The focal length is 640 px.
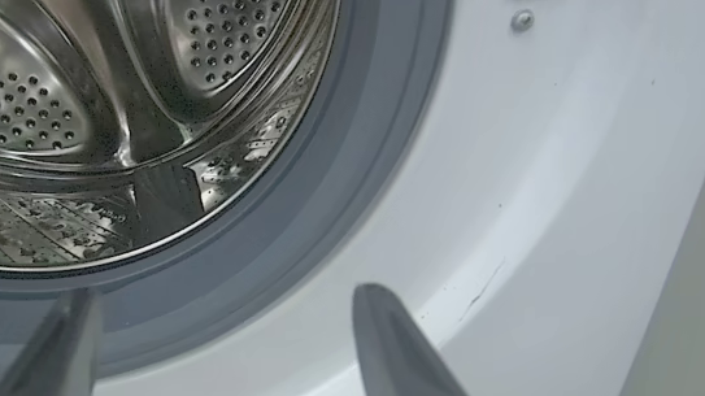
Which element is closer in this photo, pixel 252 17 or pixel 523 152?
pixel 523 152

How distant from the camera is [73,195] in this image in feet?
2.073

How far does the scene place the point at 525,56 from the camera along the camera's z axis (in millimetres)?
290

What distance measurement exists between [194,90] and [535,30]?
446mm

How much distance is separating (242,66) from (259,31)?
38mm

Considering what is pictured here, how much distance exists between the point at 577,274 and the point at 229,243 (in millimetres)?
178

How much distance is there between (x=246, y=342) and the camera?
0.329m

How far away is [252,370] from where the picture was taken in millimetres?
340

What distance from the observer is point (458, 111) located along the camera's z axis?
296mm

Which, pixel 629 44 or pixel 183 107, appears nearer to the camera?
pixel 629 44

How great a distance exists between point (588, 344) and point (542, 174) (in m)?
0.123

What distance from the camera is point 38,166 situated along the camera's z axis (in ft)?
2.074

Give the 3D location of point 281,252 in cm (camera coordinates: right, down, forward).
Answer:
(-3.4, 2.6, 30.3)

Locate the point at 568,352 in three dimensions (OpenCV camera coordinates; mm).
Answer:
(120, 89, 381)

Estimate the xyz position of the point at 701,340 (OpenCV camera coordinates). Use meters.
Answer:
(0.384, 0.162, 0.770)

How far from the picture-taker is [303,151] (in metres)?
0.339

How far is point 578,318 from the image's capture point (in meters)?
0.365

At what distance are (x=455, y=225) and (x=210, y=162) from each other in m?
0.373

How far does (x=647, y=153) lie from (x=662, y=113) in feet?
0.063

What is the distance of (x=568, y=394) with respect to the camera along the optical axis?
0.405 meters

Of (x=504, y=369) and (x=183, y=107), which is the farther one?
(x=183, y=107)
